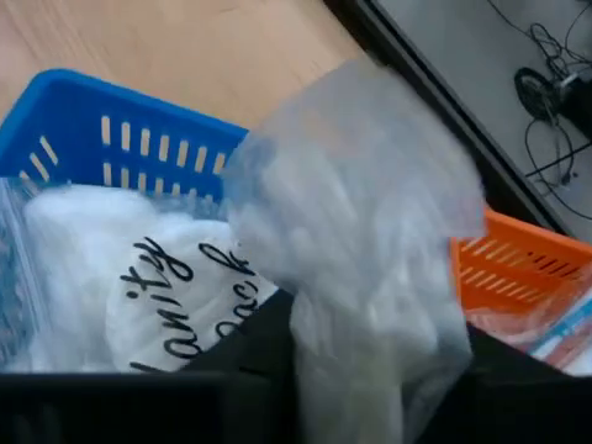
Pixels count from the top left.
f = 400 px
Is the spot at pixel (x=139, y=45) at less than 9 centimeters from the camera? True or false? false
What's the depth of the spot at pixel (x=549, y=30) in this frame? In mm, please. 2146 millimeters
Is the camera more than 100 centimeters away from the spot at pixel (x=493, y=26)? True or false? true
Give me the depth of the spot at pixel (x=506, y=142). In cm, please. 163.4 centimeters
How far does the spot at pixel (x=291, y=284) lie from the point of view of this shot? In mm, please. 76 millimeters
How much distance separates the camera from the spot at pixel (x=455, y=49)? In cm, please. 179.7 centimeters
